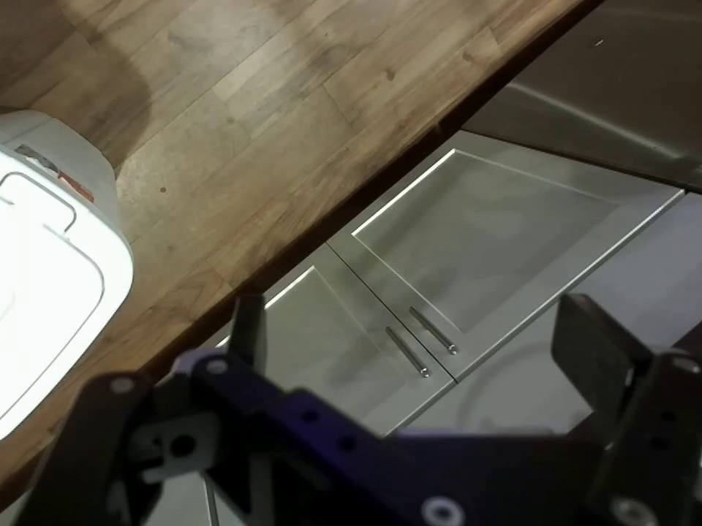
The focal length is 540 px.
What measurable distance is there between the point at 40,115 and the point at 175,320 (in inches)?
22.20

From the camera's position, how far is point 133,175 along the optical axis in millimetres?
1183

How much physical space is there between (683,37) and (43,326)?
3.984 ft

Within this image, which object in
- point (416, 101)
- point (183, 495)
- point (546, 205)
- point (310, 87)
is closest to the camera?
point (546, 205)

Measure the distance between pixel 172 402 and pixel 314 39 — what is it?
4.068ft

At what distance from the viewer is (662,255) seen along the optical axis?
0.73m

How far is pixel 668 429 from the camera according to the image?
93 millimetres

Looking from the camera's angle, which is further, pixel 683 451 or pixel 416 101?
pixel 416 101

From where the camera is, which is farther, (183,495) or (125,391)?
(183,495)

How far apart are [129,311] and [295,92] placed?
66.6cm

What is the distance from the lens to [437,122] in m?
1.42

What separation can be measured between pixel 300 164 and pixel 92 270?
0.74 m

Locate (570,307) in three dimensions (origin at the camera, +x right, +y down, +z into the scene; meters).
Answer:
(0.062, 0.013, 0.158)

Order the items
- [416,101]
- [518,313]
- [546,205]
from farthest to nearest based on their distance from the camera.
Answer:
[416,101], [546,205], [518,313]

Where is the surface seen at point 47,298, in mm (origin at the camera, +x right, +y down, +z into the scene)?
(-381, 45, 649)

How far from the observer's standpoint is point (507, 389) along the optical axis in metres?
0.71

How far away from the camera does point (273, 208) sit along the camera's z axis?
133.1 centimetres

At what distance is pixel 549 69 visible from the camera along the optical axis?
4.211 ft

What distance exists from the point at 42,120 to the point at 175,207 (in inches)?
13.30

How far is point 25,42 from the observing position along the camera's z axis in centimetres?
102.4

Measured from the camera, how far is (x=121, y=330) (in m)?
1.30

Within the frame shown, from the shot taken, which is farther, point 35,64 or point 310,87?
point 310,87

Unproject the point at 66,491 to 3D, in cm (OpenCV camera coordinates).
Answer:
(-4.3, 3.5, 7.8)
